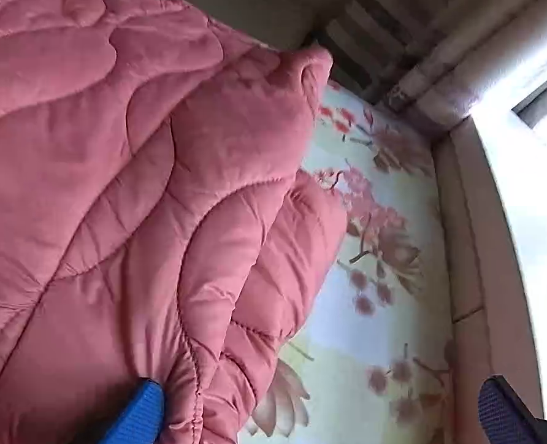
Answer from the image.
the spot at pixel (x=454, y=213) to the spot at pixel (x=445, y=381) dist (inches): 6.2
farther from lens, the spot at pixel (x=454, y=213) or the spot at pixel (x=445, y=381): spot at pixel (x=454, y=213)
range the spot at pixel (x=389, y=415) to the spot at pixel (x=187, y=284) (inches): 6.0
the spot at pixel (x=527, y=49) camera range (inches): 10.0
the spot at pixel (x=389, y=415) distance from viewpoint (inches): 7.8
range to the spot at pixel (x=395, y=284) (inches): 10.2
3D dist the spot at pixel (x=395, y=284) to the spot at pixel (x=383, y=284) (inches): 0.5
